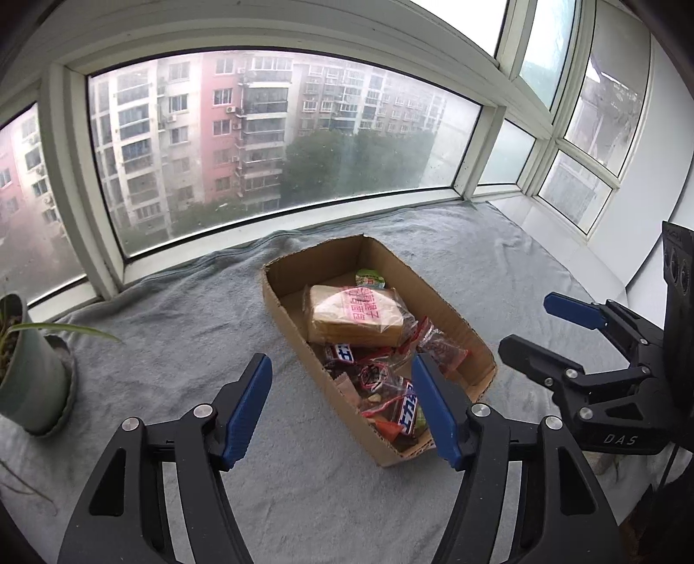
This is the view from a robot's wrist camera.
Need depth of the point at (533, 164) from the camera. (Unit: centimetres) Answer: 97.2 centimetres
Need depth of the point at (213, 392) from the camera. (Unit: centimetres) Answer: 24.6 centimetres
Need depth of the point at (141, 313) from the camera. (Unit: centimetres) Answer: 28.4 centimetres
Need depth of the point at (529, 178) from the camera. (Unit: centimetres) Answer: 102.9 centimetres
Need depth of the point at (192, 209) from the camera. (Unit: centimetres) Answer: 34.6 centimetres
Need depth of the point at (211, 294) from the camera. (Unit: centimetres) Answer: 33.4 centimetres
